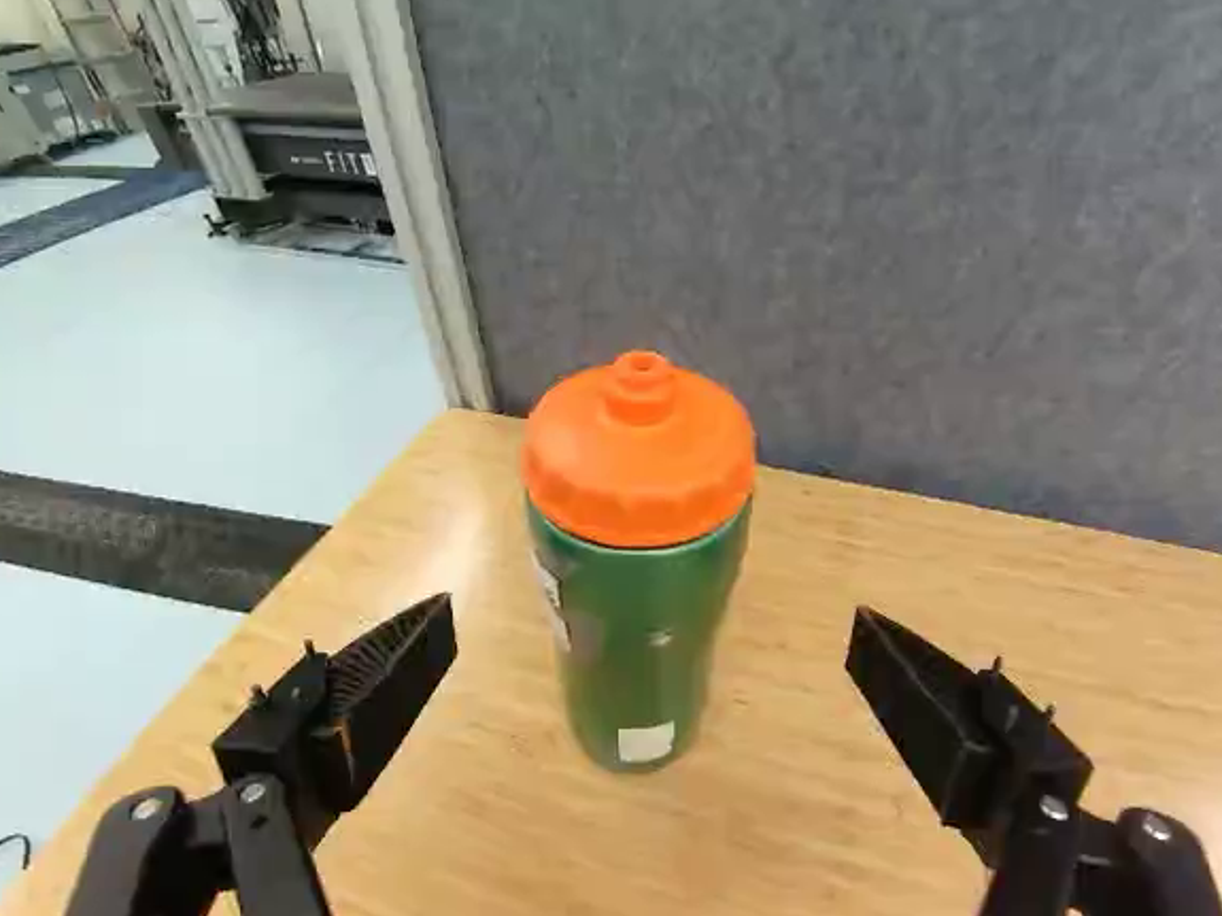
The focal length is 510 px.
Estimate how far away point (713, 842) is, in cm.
24.7
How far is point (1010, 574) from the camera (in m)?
0.36
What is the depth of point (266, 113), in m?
2.18
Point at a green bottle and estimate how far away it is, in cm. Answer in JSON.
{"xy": [638, 447], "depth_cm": 13.1}
